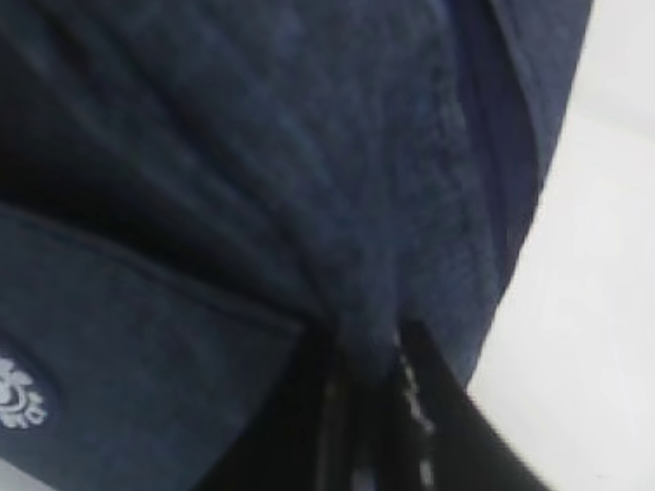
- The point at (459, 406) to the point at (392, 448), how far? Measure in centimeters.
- 0.8 cm
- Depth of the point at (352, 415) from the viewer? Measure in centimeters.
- 9.9 cm
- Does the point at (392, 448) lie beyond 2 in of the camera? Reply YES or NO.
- YES
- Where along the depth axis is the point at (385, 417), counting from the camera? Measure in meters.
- 0.098 m
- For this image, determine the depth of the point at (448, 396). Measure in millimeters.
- 96 mm
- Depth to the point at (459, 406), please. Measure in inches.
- 3.7 in
